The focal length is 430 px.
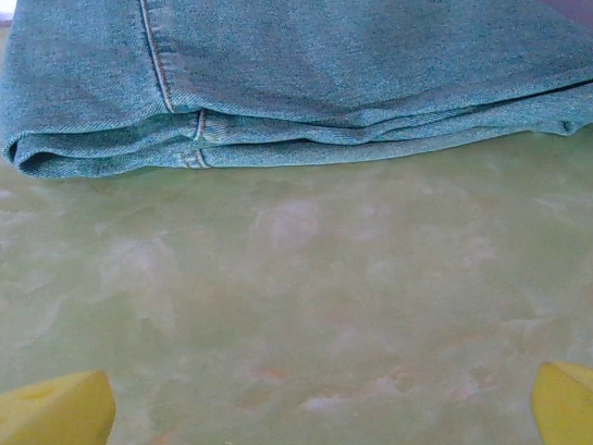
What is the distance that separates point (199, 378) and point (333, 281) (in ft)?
0.217

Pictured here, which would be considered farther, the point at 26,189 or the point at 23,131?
the point at 26,189

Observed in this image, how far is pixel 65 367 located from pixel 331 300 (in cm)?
10.6

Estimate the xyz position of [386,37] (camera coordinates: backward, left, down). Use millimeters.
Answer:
(-246, -53, -109)

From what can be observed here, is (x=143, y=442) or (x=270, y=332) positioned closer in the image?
(x=143, y=442)

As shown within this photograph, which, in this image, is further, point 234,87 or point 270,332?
point 234,87

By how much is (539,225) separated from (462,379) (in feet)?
0.298

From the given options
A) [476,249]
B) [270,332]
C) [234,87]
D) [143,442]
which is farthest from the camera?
[234,87]

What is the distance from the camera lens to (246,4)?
0.250 meters

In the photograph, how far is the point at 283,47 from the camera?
23.9 centimetres

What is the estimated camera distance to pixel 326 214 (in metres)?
0.209

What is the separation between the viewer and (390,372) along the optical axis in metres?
0.156

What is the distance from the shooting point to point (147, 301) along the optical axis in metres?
0.182

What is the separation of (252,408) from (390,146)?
147 millimetres

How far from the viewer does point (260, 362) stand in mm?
162

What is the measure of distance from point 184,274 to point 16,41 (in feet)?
0.537

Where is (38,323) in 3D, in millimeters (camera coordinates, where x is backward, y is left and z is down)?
(-178, 106, 42)

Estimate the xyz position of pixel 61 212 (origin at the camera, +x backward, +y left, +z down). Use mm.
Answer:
(-219, 119, -5)

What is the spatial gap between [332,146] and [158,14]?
12.3cm

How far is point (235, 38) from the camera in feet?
0.770

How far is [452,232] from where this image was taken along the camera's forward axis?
198mm

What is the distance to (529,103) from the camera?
8.22 inches

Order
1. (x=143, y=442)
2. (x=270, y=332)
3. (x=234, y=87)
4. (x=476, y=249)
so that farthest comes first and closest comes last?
(x=234, y=87) > (x=476, y=249) > (x=270, y=332) > (x=143, y=442)
